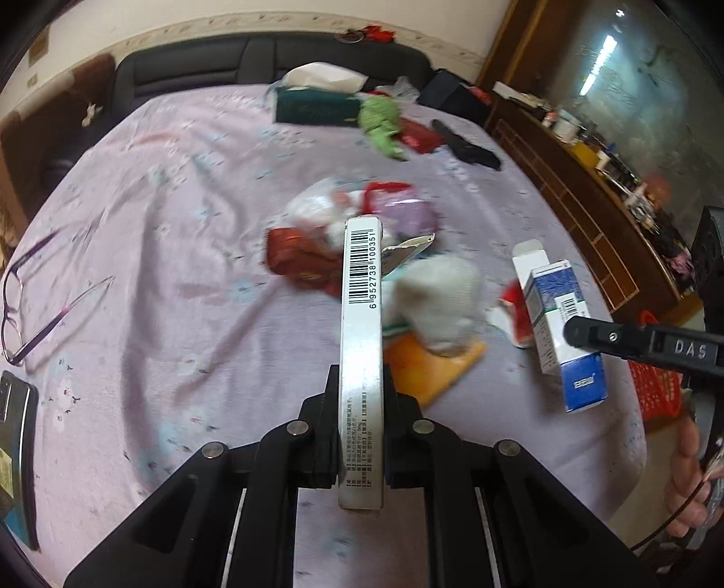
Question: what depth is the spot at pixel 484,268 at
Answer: 28.4 cm

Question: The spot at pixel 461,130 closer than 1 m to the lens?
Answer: yes

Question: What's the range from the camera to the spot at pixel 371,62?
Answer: 100.7 cm

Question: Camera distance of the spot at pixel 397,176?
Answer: 34.2 cm

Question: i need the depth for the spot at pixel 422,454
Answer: 7.0 cm

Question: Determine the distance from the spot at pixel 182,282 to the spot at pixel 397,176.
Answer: 28.7 cm

